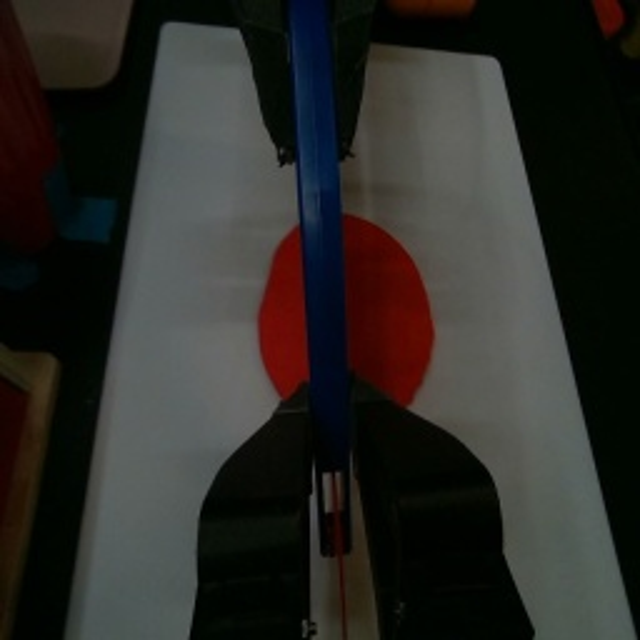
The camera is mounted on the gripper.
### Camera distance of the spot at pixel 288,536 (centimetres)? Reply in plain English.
Depth: 6.9 cm.

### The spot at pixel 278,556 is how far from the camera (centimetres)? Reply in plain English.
Around 6.9 cm.

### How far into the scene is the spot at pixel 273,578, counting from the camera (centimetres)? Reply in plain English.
It's roughly 6.9 cm from the lens.

